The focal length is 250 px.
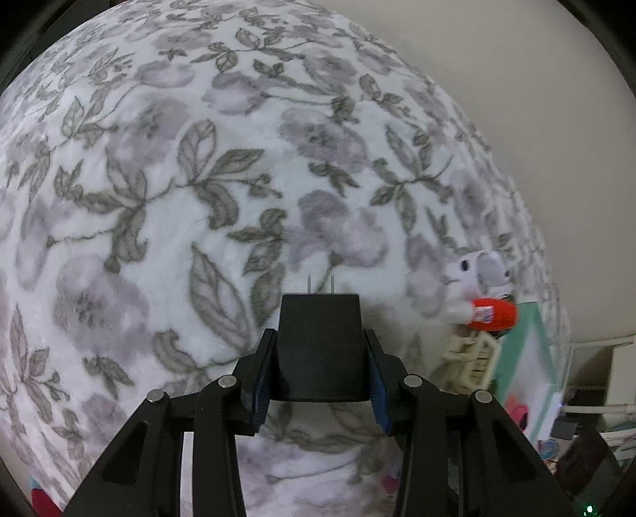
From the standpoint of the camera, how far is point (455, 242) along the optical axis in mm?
199

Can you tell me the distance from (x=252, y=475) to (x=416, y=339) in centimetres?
14.9

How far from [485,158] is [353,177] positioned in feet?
0.849

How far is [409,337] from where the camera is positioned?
0.164m

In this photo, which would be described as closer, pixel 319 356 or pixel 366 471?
pixel 319 356

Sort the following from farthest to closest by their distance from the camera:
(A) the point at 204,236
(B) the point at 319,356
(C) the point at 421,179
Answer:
(C) the point at 421,179 > (A) the point at 204,236 > (B) the point at 319,356

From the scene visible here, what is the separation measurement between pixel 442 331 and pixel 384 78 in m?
0.283

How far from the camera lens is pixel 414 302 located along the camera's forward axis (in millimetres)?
170

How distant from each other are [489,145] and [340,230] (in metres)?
0.347

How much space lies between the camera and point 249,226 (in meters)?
0.137

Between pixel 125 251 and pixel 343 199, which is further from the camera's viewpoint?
pixel 343 199

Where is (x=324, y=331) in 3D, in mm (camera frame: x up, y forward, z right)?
(-26, 105, 3)

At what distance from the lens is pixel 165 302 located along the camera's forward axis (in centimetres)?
11.3

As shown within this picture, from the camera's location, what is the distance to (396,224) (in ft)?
0.576

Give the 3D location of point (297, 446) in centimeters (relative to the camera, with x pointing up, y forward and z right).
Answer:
(-10.8, 12.4, -1.2)

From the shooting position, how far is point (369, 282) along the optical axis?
0.159m

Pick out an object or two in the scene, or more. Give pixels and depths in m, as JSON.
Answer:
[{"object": "black plug charger", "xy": [320, 345], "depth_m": 0.102}, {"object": "floral blanket", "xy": [159, 199], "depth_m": 0.119}]

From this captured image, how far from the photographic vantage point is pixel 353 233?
16.1 cm
